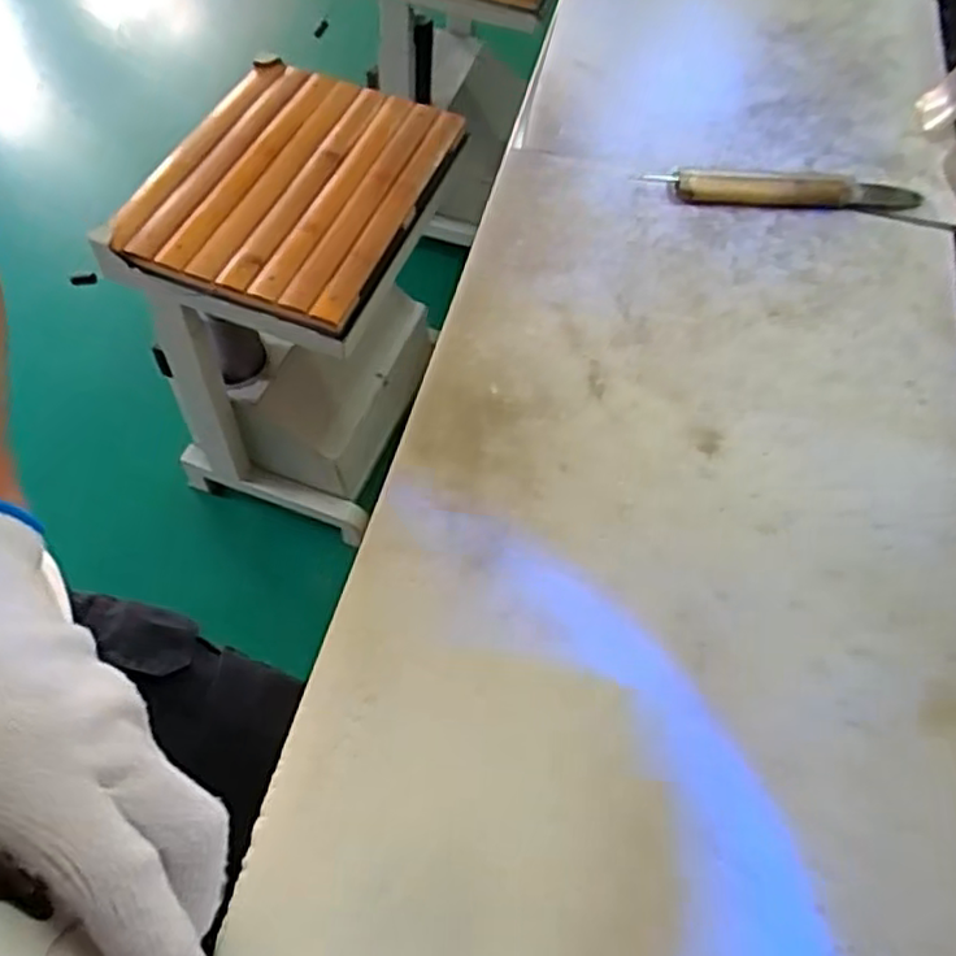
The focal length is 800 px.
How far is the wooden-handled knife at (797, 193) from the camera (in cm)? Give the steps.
Edges: (646, 182), (919, 193)
Physical size across the view ≈ 17.8 cm
Size in pixels = √((919 − 646)² + (193 − 182)²) = 273 px
Depth = focal length × physical size ÷ size in pixels = 800 × 17.8 ÷ 273 = 52.2 cm
